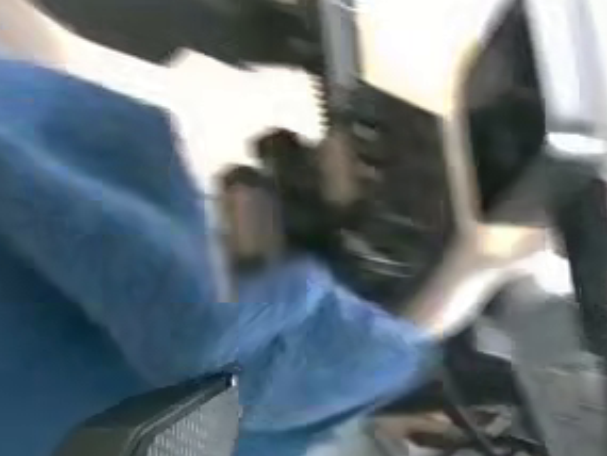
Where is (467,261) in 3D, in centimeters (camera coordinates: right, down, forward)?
(3.9, 0.8, 19.6)

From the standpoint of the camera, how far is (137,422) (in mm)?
81

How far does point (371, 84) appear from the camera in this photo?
20.3 centimetres

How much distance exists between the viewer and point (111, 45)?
20.6 centimetres

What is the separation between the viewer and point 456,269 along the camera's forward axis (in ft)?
0.650

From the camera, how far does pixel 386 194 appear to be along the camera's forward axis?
0.187 m

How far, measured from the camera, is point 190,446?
3.42 inches

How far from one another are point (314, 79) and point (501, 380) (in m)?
0.116

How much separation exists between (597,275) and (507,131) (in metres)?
0.034

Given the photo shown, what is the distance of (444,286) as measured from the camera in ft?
0.664

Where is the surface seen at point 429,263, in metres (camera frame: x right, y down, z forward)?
(0.030, 0.008, 0.197)

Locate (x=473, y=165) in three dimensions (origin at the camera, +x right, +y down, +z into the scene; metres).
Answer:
(0.036, -0.014, 0.180)

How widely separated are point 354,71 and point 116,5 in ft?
0.175

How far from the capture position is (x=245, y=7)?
0.661ft

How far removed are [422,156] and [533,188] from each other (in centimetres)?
3.9

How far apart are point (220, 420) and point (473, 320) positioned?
158 mm

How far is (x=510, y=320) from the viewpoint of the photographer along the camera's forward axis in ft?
0.813
